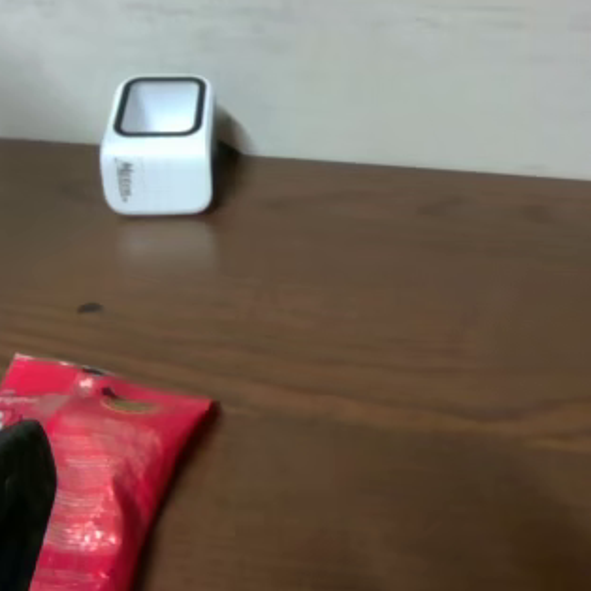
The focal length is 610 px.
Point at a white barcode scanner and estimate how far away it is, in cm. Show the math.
Position in the image: (157, 145)
Edges: (102, 144), (213, 144)
Size in the image = 213 - 102 = 111 px
Real size ~ 8.6 cm
Distance from the camera = focal length * real size / size in the image = 610 * 8.6 / 111 = 47.3 cm
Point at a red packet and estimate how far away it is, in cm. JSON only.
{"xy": [119, 424], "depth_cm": 27.1}
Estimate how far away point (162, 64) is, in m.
0.588
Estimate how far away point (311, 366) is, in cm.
35.4
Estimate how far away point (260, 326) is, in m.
0.384
